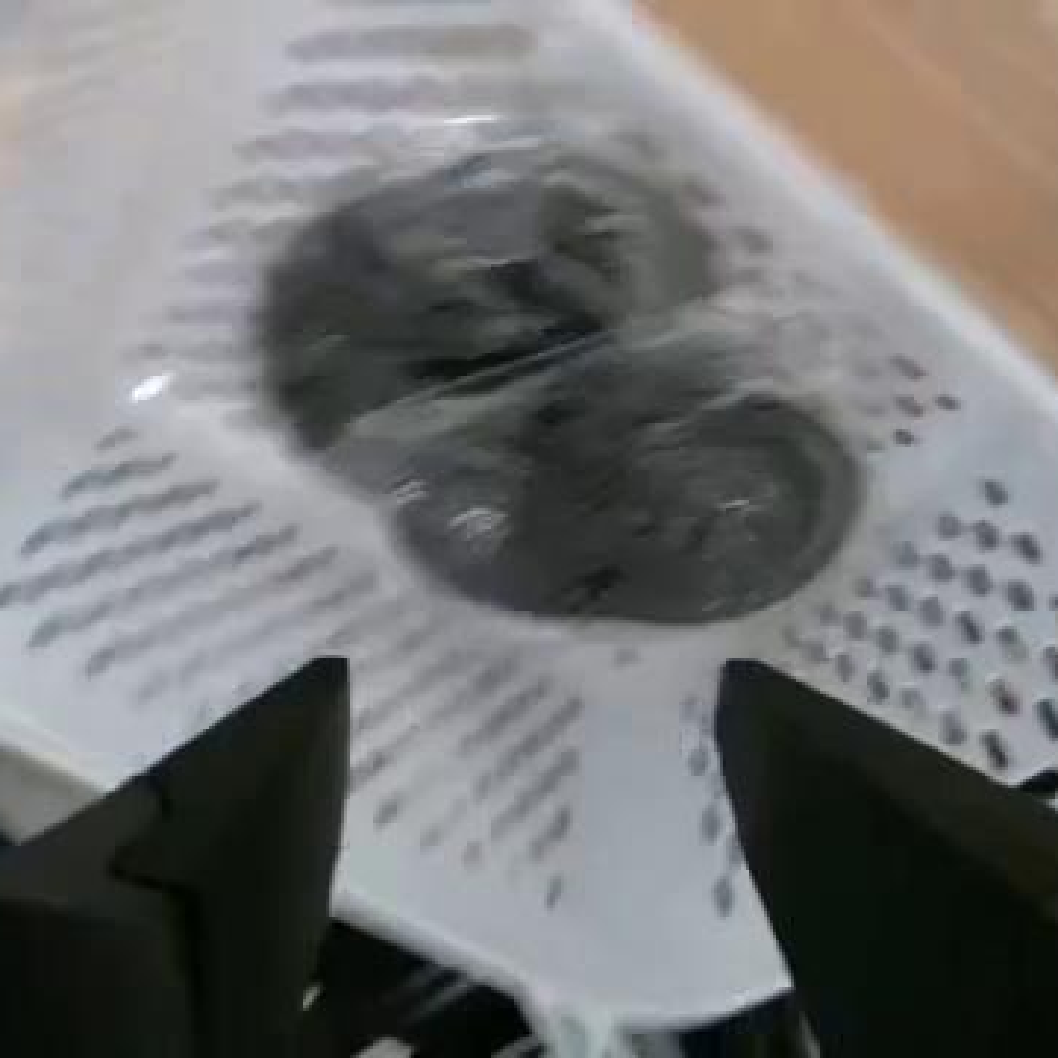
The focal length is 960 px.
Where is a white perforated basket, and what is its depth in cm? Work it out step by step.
Location: (54, 556)
Edges: (381, 929), (727, 92)
Apparent size = √((727 − 381)² + (929 − 92)²) = 906 px
True size ≈ 16.8 cm
Distance from the camera = focal length × true size ÷ apparent size = 960 × 16.8 ÷ 906 = 17.8 cm
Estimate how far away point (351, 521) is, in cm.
22.5
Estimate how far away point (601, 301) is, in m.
0.185
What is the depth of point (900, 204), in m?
0.178
